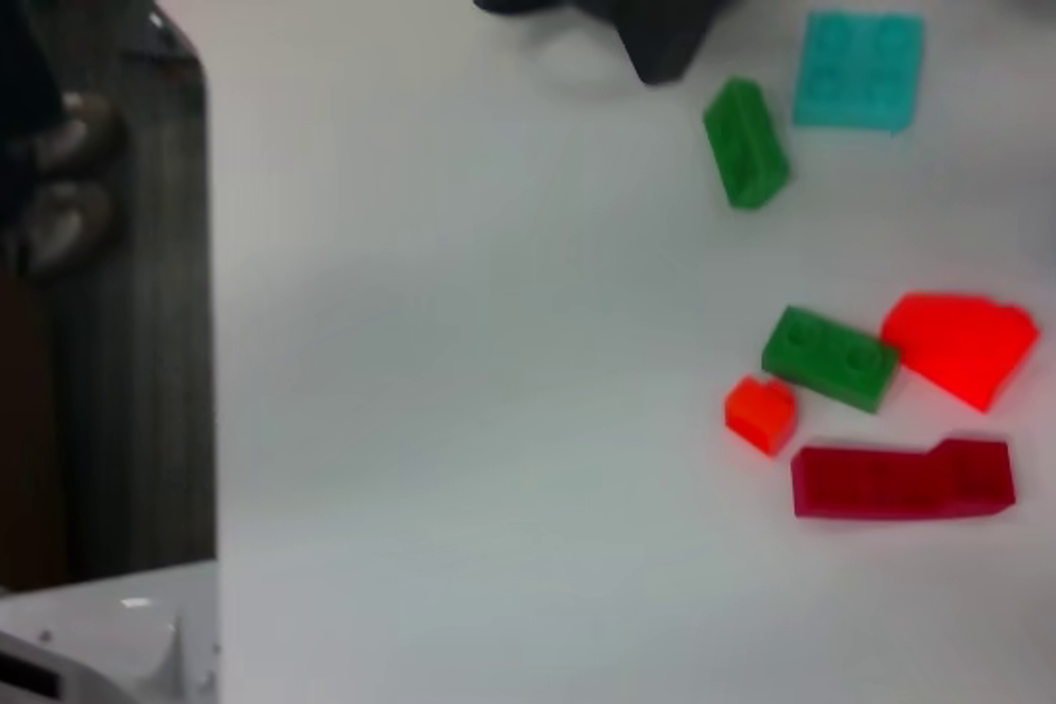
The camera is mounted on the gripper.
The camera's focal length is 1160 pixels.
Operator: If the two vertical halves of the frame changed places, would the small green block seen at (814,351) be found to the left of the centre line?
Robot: Yes
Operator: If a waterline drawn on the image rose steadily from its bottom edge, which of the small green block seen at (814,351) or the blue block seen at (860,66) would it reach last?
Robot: The blue block
